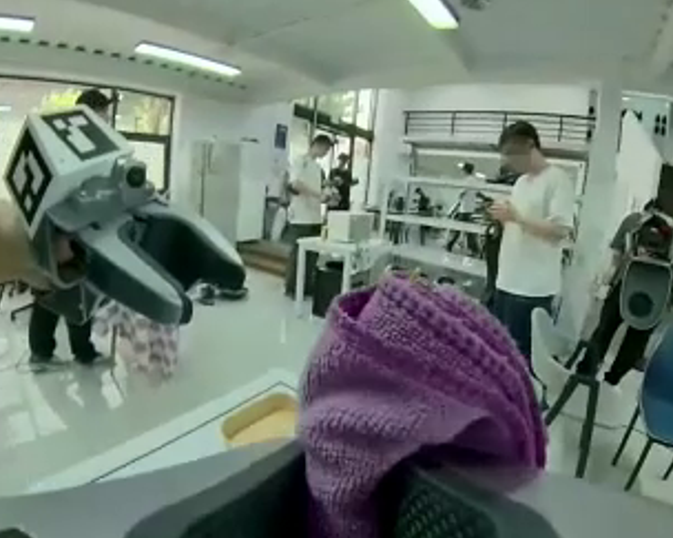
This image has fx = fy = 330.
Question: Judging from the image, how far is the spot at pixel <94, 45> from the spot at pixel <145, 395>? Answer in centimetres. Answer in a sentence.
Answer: The spot at pixel <94, 45> and the spot at pixel <145, 395> sit about 521 cm from each other.

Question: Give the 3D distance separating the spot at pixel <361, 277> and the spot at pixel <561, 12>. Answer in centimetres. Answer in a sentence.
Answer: The distance of the spot at pixel <361, 277> from the spot at pixel <561, 12> is about 368 cm.

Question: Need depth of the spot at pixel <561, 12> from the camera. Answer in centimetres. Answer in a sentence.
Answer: The distance between the camera and the spot at pixel <561, 12> comes out to 251 cm.

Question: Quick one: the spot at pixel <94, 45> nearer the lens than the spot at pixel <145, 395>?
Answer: no

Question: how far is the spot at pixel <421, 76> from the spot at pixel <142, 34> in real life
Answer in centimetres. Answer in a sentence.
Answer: The spot at pixel <142, 34> and the spot at pixel <421, 76> are 402 cm apart.

